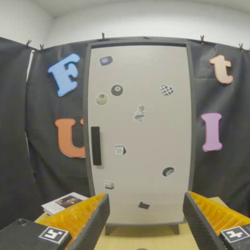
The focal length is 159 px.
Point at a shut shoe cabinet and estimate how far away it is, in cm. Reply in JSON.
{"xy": [141, 136], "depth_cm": 52.5}
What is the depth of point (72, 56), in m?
0.99
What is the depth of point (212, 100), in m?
1.08
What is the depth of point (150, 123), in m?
0.52
